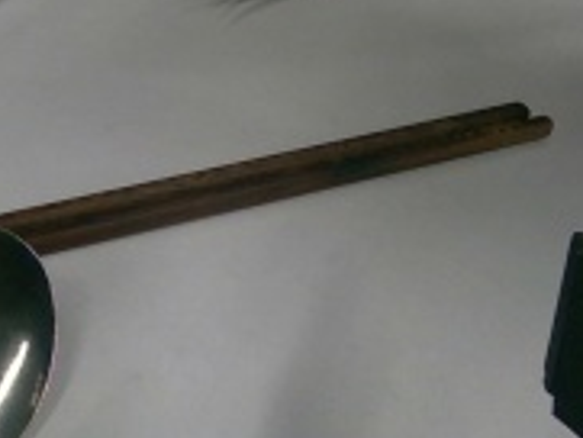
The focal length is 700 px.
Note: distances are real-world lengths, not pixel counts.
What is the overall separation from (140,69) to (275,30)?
5.5 cm

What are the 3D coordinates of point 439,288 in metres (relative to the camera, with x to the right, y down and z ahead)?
(0.036, 0.018, 0.188)

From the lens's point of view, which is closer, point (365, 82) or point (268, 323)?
point (268, 323)

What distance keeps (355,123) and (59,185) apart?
0.095 metres

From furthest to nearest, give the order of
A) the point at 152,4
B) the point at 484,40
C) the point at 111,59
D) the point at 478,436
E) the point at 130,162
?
the point at 484,40 > the point at 152,4 > the point at 111,59 > the point at 130,162 > the point at 478,436

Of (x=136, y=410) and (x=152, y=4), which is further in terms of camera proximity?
(x=152, y=4)

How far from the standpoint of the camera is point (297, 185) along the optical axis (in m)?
0.194

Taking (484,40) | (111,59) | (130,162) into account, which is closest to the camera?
(130,162)

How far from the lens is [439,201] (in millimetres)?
210

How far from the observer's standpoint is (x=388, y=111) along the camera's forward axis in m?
0.232

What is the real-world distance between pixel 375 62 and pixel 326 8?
0.033 meters

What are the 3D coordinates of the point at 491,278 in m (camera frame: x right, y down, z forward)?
(0.050, 0.015, 0.196)

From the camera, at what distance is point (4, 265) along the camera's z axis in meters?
0.134

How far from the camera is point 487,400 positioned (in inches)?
6.70

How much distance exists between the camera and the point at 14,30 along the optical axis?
0.211 meters

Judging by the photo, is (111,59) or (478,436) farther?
(111,59)

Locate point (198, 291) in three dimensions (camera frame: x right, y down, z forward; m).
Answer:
(-0.023, 0.017, 0.166)

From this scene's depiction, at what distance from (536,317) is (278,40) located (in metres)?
0.120

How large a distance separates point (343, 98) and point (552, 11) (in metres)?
0.120

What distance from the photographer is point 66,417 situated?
0.137 meters

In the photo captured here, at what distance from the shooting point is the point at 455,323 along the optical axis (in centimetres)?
18.2

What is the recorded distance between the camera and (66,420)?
0.137 meters

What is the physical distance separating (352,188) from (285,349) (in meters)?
0.059
